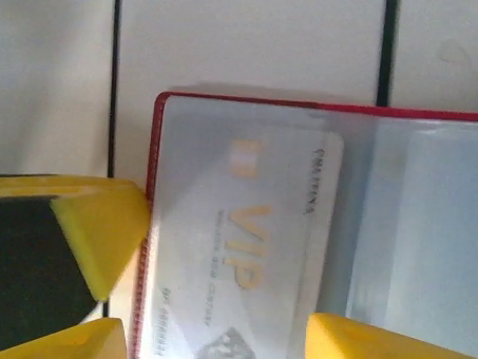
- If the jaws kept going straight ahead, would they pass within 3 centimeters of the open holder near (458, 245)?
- Nope.
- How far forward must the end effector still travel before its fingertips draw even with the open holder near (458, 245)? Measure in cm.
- 1.7 centimeters.
